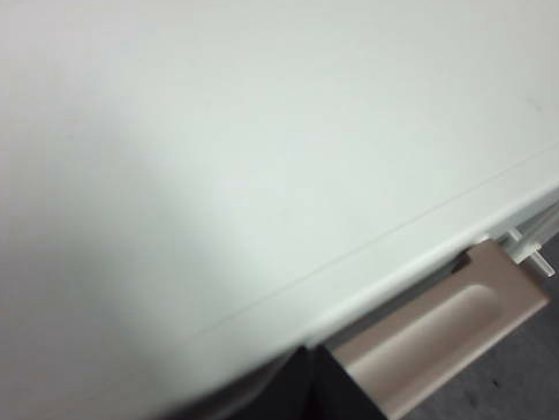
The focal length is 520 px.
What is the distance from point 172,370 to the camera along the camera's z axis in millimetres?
110

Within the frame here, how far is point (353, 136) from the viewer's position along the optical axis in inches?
6.15

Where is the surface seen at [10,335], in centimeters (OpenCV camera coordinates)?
(-5.4, 2.6, 11.0)

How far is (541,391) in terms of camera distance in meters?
0.345

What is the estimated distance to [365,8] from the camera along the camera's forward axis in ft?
0.636

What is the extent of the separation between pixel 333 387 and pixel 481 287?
0.236ft

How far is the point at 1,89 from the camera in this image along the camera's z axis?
0.475ft

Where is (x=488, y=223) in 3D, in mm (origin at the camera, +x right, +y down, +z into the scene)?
(60, 4, 149)

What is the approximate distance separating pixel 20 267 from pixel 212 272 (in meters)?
0.041

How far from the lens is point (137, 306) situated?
11.6 cm

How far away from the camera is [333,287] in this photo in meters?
0.127

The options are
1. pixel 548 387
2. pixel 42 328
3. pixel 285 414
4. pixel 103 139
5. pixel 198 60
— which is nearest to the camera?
pixel 285 414

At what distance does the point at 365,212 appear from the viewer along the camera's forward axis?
0.141 meters

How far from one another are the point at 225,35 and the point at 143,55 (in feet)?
0.090

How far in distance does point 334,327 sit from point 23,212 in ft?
0.254

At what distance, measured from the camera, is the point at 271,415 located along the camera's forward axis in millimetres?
88

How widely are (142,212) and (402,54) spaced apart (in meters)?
0.107

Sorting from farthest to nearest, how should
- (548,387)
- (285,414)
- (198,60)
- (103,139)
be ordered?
(548,387), (198,60), (103,139), (285,414)

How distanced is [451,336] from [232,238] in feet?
0.210

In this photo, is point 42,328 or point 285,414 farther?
point 42,328

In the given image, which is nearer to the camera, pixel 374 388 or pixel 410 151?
pixel 374 388

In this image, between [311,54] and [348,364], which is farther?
[311,54]

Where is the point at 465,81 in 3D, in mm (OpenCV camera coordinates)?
(64, -45, 180)
